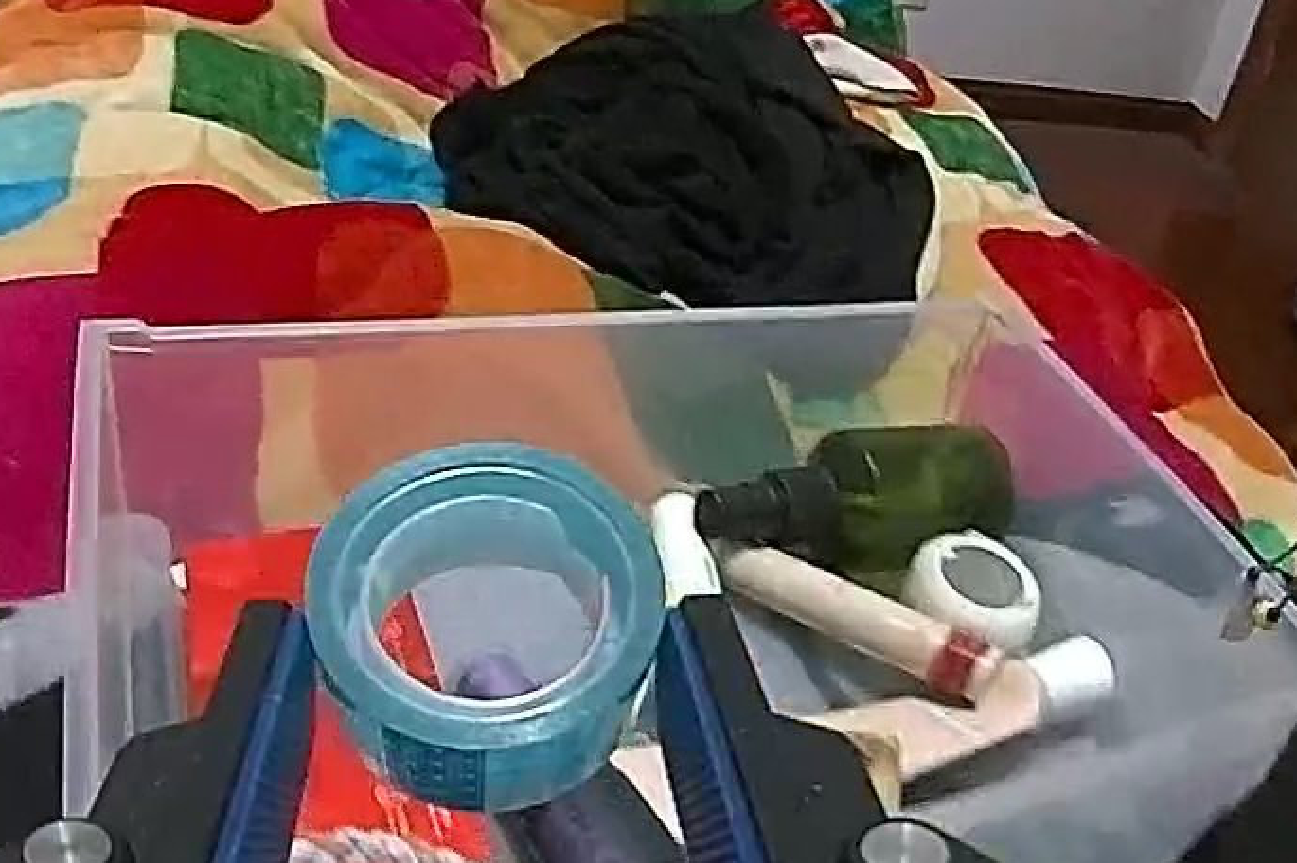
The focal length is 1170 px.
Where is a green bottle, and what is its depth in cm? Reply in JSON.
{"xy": [864, 504], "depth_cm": 30.6}
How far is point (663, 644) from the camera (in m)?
0.12
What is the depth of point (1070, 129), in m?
2.20
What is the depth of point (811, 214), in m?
0.72
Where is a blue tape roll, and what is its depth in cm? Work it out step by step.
Position in the image: (495, 504)
Edges: (447, 450), (535, 800)
Span in pixels = sqrt((535 - 447)^2 + (800 - 450)^2) = 361 px
Actual span: about 3.9 cm
Depth = focal length * actual span / span in pixels = 1170 * 3.9 / 361 = 12.6 cm
